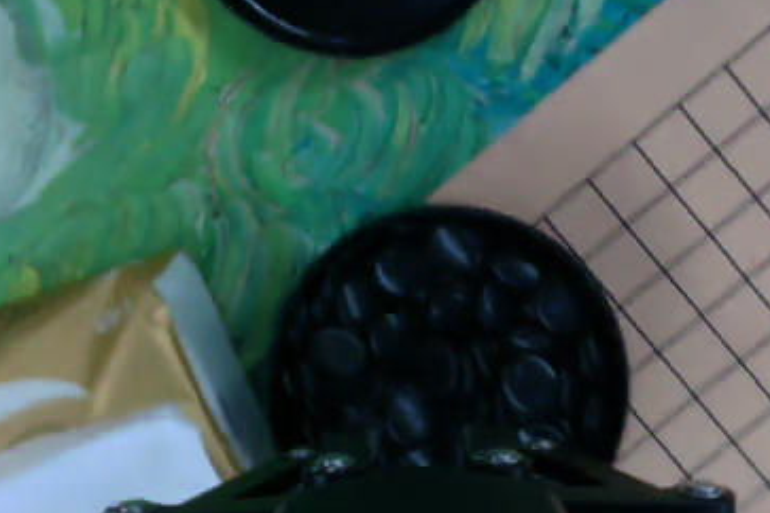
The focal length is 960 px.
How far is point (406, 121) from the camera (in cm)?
37.4
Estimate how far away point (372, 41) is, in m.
0.358
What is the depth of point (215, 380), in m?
0.345
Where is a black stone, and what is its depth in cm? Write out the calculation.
Position in the image: (531, 376)
Edge pixels: (528, 354), (534, 422)
Size in the image = sqrt((534 - 528)**2 + (422 - 354)**2) = 68 px
True size ~ 2.5 cm
Distance from the camera = focal length * true size / size in the image = 960 * 2.5 / 68 = 35.3 cm
